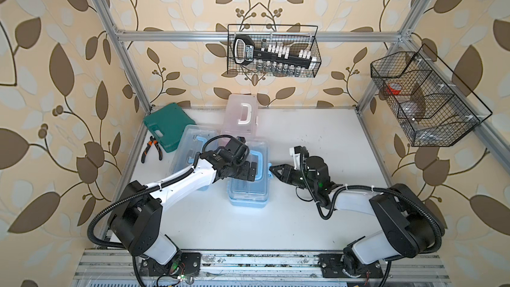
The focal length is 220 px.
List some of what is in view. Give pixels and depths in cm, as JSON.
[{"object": "red tape roll", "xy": [393, 88], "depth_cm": 82.2}, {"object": "green plastic tool case", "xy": [168, 122], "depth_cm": 109.2}]
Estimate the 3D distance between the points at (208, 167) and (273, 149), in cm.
57.4
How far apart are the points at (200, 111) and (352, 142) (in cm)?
79.1
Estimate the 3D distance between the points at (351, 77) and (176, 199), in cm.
101.2
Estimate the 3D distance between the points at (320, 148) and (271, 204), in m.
0.374
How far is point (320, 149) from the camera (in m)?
1.061
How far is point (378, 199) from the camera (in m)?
0.483
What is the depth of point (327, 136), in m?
1.099
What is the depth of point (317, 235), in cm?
82.2
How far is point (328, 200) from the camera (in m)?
0.669
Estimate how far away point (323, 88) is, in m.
1.166
